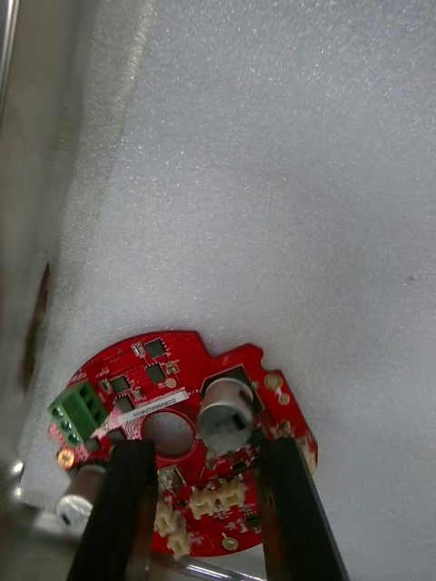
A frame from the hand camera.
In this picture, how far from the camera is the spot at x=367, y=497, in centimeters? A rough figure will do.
About 14 cm
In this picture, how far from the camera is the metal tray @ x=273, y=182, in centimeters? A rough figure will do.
About 10 cm
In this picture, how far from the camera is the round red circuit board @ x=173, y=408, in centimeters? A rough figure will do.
About 12 cm
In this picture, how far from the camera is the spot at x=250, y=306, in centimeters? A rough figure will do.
About 11 cm
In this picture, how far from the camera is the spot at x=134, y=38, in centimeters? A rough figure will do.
About 9 cm
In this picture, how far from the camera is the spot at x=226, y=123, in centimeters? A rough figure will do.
About 9 cm
